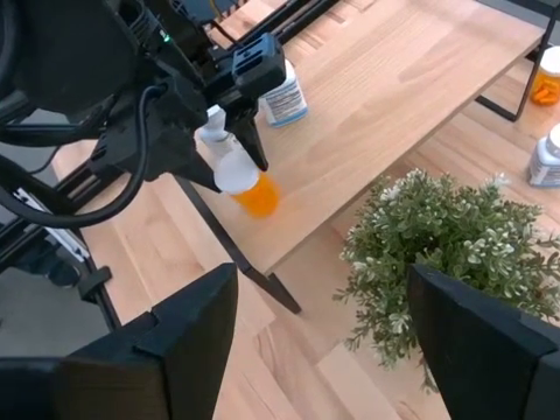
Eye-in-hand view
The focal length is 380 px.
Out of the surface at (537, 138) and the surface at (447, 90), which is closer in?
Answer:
surface at (447, 90)
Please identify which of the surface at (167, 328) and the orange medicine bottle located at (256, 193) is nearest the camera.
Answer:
surface at (167, 328)
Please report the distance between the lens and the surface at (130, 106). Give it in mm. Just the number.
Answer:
273
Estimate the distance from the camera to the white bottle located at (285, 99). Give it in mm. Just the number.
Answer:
424
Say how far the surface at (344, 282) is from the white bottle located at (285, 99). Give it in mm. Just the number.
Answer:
242
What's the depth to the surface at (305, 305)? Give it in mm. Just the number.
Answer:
497
